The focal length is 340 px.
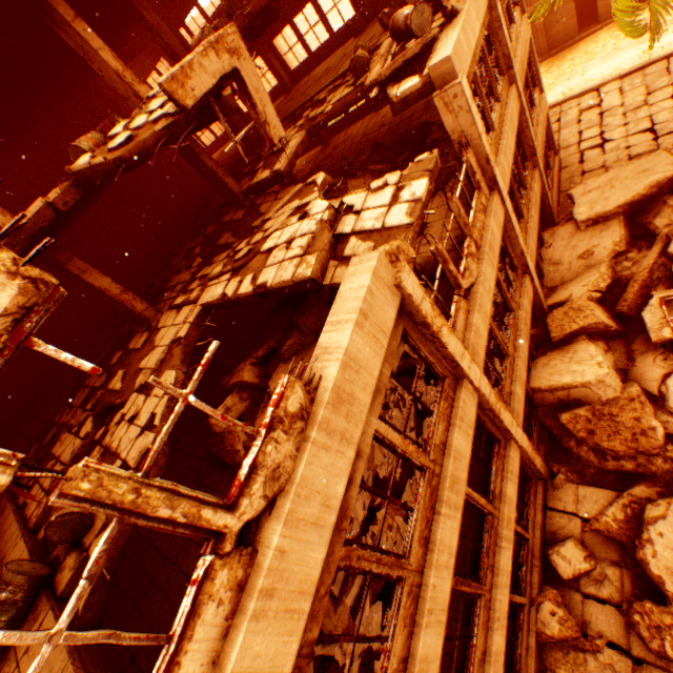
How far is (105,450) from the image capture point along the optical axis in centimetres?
629

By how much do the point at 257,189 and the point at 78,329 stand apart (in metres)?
9.79

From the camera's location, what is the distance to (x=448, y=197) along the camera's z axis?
6.42m

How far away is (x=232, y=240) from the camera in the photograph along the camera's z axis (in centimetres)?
1010

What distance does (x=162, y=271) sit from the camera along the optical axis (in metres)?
12.0

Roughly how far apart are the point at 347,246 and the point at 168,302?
19.7 feet

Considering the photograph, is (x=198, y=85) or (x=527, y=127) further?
(x=527, y=127)

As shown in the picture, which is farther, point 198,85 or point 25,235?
point 25,235

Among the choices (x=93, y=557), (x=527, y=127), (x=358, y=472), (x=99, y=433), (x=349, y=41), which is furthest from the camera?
(x=349, y=41)

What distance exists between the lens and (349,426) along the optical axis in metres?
3.47

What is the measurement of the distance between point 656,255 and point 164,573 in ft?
50.5

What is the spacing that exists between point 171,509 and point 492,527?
6672mm

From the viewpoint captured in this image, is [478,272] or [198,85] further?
[478,272]

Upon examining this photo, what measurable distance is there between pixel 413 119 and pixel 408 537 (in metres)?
14.6

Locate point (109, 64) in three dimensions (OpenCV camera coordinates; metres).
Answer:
(-5.72, -6.86, 8.49)

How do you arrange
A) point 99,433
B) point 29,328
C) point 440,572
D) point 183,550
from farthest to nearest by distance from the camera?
point 183,550 → point 99,433 → point 440,572 → point 29,328

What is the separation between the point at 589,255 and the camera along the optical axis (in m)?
11.2

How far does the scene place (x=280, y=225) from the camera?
7.49 m

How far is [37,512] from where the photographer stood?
654 cm

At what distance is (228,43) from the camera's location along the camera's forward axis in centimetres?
514

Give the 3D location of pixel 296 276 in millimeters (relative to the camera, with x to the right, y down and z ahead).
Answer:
(-656, -979, 5449)

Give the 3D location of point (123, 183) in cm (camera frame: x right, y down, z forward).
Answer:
(-985, -708, 1556)

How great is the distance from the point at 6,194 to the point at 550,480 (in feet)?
68.5
